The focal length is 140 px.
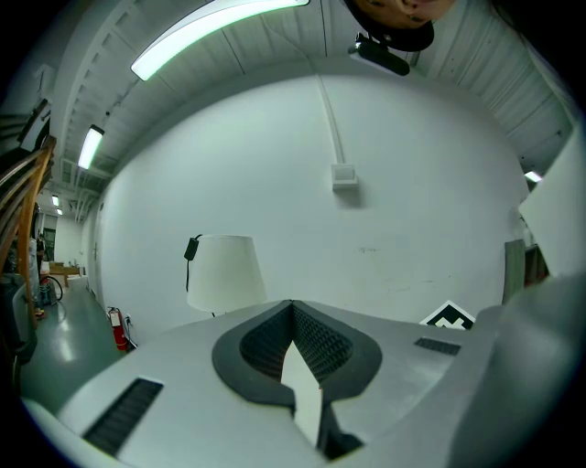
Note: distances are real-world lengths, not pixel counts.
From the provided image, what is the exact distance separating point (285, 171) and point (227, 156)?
1.100ft

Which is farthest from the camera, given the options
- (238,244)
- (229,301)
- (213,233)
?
(213,233)

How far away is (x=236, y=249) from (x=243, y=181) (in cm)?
38.0

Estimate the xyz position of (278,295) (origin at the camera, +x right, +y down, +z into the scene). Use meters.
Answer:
(-0.050, 0.230, 0.479)

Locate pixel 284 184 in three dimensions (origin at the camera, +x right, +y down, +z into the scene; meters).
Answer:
(-0.032, -0.194, 0.527)

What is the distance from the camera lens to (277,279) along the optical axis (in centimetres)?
48.7

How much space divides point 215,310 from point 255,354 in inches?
10.00

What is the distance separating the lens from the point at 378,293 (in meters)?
0.41

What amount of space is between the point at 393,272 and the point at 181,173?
1.18 meters

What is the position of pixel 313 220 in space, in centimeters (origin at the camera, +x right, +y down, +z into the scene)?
(7.5, -4.4, 48.8)

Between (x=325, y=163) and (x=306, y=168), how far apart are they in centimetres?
8.0

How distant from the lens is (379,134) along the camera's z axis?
0.47 m

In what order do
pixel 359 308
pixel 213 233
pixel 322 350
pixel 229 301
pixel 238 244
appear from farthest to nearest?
pixel 213 233, pixel 359 308, pixel 238 244, pixel 229 301, pixel 322 350

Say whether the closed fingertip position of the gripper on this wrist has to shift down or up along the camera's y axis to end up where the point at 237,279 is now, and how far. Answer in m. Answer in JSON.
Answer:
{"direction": "down", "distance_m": 0.051}

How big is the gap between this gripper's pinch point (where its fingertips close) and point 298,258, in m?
0.37

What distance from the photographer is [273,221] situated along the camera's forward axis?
0.52 metres

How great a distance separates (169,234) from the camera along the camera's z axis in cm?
63.4

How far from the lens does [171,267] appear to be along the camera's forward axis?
0.60 meters

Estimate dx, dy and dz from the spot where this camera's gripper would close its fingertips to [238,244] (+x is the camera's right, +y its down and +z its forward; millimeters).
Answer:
(-137, -26, 206)

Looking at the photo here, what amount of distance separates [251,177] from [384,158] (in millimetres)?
562

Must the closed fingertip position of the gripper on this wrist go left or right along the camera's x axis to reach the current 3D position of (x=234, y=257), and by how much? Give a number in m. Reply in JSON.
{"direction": "left", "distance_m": 0.141}

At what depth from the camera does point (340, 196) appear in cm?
47.9

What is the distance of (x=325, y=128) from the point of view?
52.4 cm

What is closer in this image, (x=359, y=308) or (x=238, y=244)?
(x=238, y=244)

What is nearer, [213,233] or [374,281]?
[374,281]

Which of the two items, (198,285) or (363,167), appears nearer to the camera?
(198,285)

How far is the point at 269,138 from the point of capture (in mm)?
572
